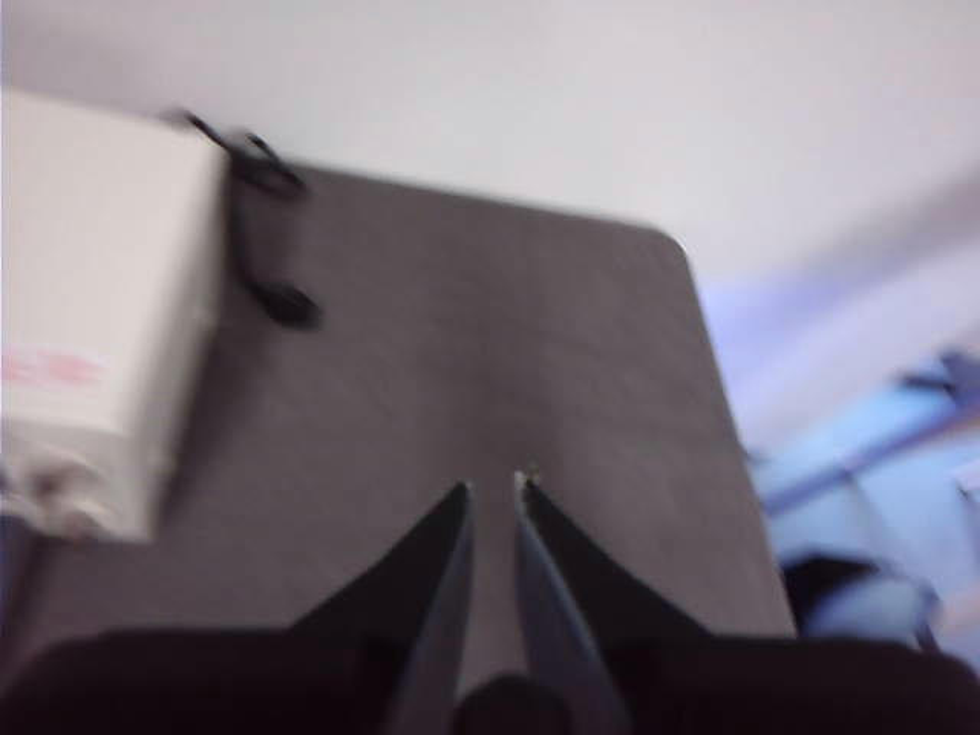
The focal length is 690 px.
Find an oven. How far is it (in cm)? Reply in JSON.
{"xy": [94, 307], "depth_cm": 33.5}
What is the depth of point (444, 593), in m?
0.093
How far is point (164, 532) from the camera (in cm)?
48.7
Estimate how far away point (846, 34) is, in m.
0.636
